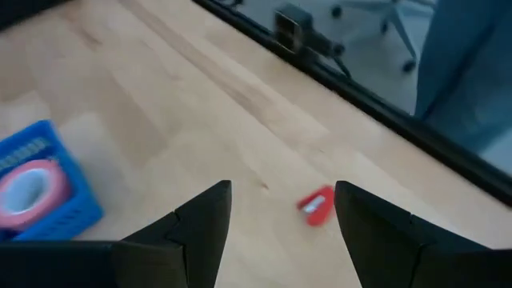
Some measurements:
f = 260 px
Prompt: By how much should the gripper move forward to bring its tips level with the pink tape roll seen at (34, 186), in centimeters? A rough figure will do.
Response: 11 cm

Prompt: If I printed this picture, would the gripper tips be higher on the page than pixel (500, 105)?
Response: no

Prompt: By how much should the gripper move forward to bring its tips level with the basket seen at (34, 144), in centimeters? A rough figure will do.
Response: 15 cm

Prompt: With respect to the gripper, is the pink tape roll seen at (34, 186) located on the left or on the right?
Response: left

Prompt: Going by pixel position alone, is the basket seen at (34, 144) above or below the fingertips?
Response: above

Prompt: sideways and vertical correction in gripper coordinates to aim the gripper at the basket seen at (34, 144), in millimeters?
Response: left by 241 mm, then down by 33 mm

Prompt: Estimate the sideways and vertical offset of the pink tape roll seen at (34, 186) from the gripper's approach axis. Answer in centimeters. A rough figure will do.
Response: left by 22 cm, then down by 6 cm

